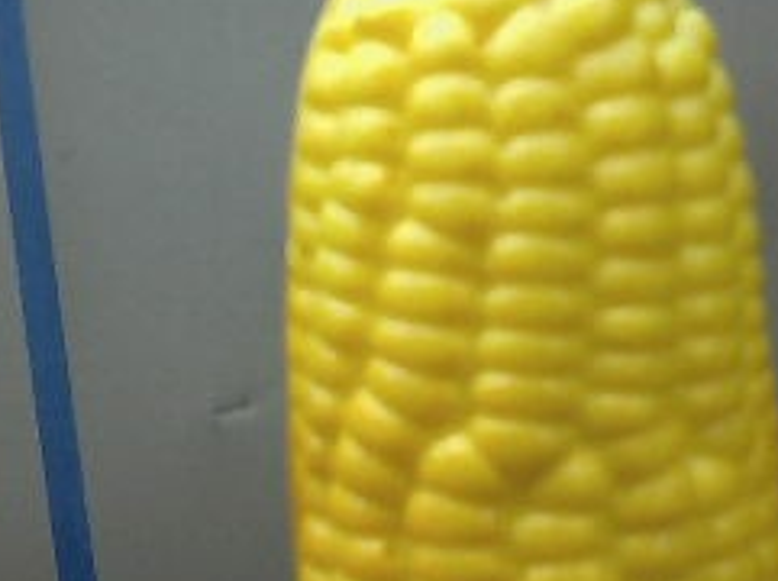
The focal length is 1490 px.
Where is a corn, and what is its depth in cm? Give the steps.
Pixel: (537, 450)
Edge pixels: (289, 319), (760, 302)
Size in the image = √((760 - 289)² + (319 - 302)²) = 471 px
Actual size ≈ 3.7 cm
Distance from the camera = focal length · actual size / size in the image = 1490 · 3.7 / 471 = 11.7 cm
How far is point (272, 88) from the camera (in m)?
0.332
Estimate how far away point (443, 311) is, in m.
0.110
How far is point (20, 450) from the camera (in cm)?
35.5
